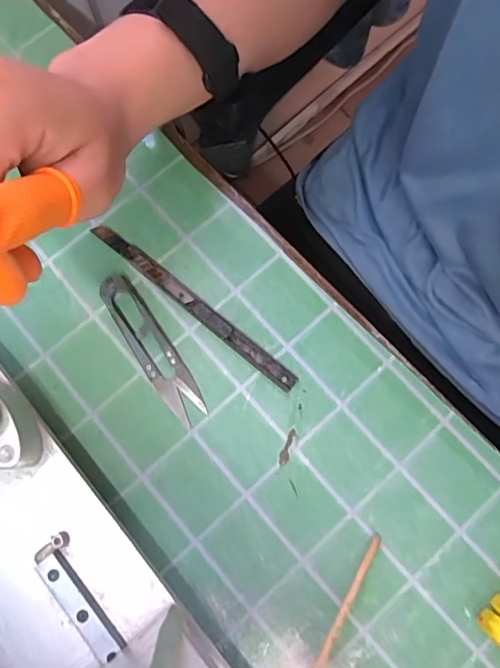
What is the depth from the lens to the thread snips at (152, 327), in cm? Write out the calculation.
Edges: (101, 284), (191, 426)
True size across the view: about 10.2 cm
Size in the image = sqrt((191 - 101)^2 + (426 - 284)^2) = 168 px
Focal length: about 490 px
Distance = focal length * true size / size in the image = 490 * 10.2 / 168 = 29.8 cm
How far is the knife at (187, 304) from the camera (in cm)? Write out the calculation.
Edges: (97, 225), (294, 386)
True size across the view: about 15.8 cm
Size in the image = sqrt((294 - 97)^2 + (386 - 225)^2) = 254 px
Distance = focal length * true size / size in the image = 490 * 15.8 / 254 = 30.5 cm
